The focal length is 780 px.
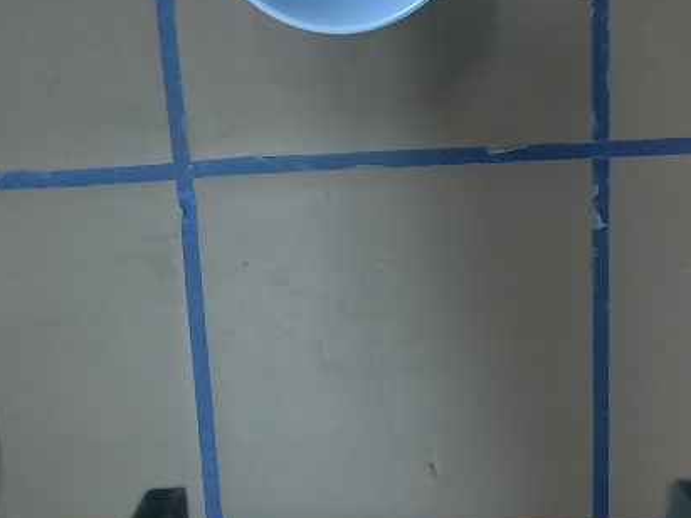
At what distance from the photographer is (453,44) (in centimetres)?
39.1

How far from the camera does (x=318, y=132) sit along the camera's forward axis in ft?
1.33

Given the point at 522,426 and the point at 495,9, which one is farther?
the point at 522,426

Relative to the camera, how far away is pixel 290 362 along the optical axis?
17.37 inches

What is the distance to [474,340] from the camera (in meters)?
0.44

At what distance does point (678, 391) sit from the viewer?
44.5 centimetres

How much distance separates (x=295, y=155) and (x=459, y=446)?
0.19 meters

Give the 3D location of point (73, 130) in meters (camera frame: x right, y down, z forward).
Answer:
(-0.142, -0.067, 0.406)

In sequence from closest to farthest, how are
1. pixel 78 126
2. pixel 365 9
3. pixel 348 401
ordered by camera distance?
pixel 365 9
pixel 78 126
pixel 348 401

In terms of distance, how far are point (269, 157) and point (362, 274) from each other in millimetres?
81

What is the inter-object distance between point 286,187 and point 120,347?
131 mm

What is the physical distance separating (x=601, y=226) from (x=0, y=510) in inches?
15.04

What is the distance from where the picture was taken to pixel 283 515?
0.47m

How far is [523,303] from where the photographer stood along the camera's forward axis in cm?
43.1

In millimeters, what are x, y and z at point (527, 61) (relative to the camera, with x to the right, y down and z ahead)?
(93, -101, 393)

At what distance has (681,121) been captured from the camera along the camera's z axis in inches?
15.81

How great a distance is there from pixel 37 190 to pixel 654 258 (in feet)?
1.09

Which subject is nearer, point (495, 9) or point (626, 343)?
point (495, 9)

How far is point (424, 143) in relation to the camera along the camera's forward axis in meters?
0.41

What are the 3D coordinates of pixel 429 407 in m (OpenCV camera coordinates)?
(0.048, 0.085, 0.449)

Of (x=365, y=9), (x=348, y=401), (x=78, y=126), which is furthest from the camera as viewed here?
(x=348, y=401)

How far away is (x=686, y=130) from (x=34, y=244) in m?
0.35
